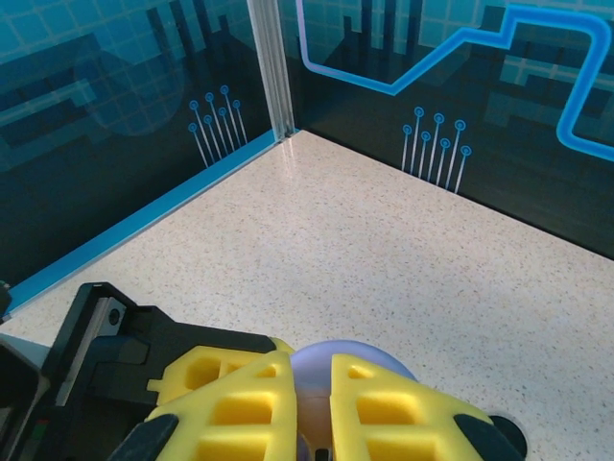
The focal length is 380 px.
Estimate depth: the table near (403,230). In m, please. 0.611 m.
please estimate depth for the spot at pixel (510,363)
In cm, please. 44.4 cm.
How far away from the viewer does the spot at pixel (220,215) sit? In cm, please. 68.1 cm.
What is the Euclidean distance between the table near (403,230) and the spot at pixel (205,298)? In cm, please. 32.7 cm.
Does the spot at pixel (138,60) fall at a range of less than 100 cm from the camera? Yes.
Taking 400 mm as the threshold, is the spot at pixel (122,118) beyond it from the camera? Yes.
